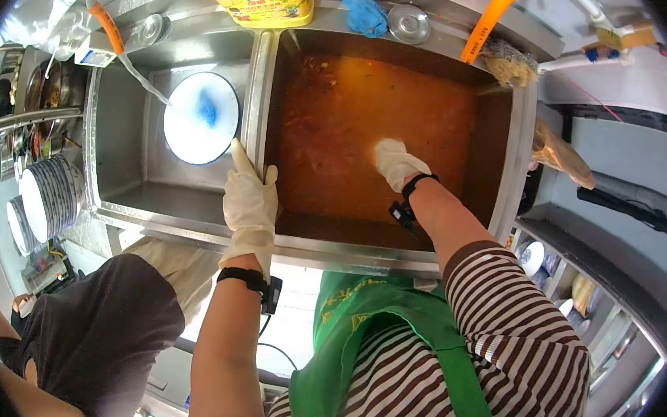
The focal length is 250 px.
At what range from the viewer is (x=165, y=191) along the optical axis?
26.88 inches

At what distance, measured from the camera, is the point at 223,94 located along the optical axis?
0.53m

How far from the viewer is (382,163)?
577 millimetres

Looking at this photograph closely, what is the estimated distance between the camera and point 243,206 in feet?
1.40

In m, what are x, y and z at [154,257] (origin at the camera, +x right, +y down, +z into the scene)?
(-0.410, 0.113, 0.443)

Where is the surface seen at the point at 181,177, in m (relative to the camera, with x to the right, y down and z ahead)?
(-0.494, -0.102, 0.681)

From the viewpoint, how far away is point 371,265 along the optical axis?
19.38 inches

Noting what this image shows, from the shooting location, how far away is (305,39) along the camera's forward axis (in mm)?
496

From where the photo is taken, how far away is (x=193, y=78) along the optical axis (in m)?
0.51

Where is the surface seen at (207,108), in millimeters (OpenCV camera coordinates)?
(-329, -262, 541)

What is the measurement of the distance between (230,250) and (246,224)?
5.9 cm

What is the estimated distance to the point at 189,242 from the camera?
48.9 cm

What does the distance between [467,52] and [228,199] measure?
45.8cm

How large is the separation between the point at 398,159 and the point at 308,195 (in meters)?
0.23

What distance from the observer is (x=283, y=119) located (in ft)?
1.83
